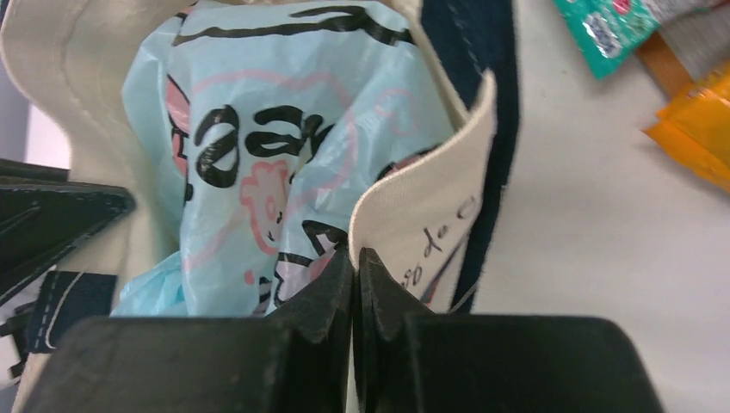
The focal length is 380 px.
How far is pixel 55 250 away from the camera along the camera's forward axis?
0.171 metres

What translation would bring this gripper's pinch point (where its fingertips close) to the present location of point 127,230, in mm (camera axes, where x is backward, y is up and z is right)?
(-43, 6, -119)

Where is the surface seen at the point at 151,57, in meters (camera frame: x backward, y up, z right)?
(-0.183, 0.074, -0.105)

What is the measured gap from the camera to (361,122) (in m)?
0.142

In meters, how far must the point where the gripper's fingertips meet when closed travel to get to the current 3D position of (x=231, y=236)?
0.050

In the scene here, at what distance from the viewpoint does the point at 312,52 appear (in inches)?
5.64

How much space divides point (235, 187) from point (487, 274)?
334mm

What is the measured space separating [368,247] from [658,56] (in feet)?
1.233

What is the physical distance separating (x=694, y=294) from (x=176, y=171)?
0.456 m

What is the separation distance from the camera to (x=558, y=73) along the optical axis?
0.388 metres

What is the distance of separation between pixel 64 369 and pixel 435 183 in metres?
0.120

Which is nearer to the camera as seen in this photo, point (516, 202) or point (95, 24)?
point (95, 24)

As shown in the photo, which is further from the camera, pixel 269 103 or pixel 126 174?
pixel 126 174

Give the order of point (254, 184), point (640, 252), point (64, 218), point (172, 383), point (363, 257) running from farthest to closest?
1. point (640, 252)
2. point (64, 218)
3. point (254, 184)
4. point (363, 257)
5. point (172, 383)

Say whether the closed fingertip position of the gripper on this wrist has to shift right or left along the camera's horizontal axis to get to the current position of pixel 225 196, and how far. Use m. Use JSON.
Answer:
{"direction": "left", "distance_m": 0.051}

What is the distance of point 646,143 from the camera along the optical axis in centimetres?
36.5

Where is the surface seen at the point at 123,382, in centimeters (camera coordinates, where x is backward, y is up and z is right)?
(-2.9, -1.4, -1.9)

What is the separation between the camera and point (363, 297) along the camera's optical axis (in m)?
0.093

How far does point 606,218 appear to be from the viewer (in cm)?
37.6

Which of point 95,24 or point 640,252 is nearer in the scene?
point 95,24

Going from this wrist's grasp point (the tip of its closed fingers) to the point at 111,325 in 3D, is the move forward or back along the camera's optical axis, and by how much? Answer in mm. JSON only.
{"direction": "back", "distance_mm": 117}

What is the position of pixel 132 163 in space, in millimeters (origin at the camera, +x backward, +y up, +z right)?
(-191, 22, -119)

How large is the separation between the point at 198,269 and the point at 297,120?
0.072 meters

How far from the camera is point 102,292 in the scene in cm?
19.3

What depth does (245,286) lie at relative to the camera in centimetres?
15.5

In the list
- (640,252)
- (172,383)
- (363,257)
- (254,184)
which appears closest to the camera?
(172,383)

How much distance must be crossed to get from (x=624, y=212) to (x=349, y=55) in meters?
0.357
